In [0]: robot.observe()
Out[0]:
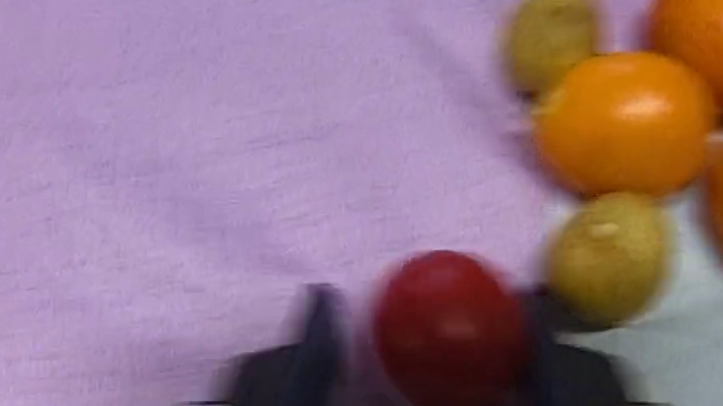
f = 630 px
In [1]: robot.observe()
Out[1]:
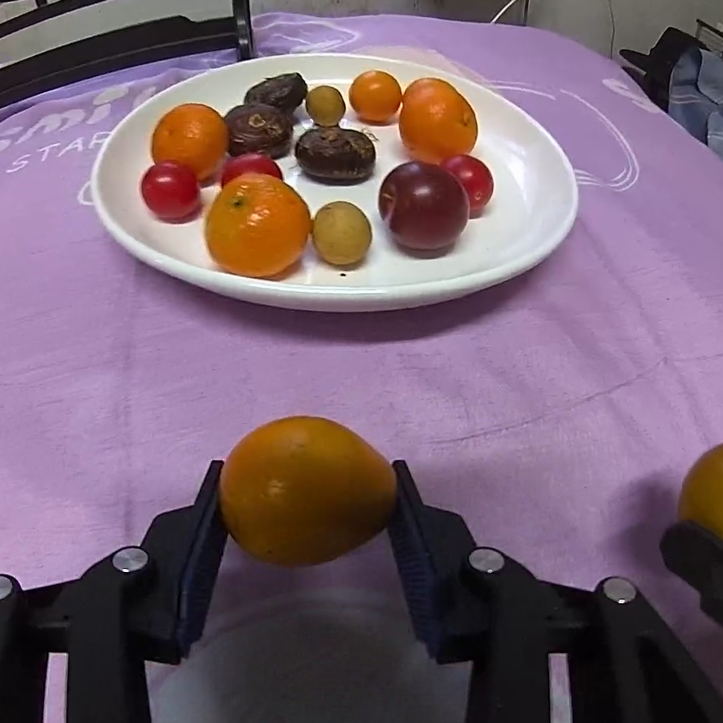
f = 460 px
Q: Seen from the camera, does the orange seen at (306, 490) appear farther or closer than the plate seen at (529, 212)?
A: closer
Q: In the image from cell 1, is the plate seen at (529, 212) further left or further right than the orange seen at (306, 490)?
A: right
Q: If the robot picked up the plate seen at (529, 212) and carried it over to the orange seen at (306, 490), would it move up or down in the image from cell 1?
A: down
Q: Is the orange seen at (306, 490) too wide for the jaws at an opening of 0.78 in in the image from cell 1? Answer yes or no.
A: yes
